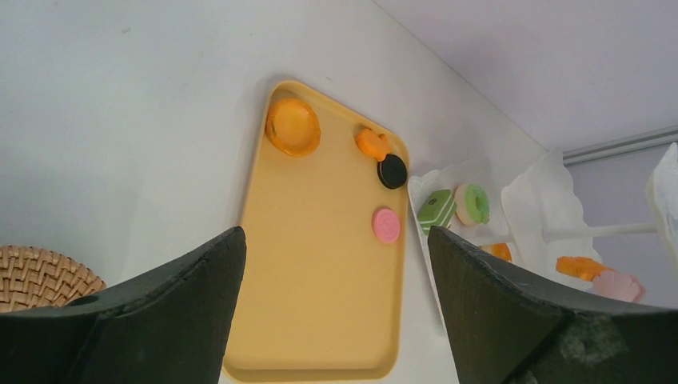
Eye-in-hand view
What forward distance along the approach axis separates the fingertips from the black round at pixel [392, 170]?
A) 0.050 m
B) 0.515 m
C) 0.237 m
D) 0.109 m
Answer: C) 0.237 m
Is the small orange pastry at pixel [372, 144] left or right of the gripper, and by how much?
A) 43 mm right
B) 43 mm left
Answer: A) 43 mm right
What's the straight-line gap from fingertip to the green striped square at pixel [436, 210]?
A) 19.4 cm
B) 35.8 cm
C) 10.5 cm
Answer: B) 35.8 cm
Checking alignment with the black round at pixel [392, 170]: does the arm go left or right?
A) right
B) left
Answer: A) right
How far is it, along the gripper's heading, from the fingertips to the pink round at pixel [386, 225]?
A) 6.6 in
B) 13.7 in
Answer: A) 6.6 in
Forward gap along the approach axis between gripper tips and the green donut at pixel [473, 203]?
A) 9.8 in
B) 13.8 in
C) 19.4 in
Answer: A) 9.8 in
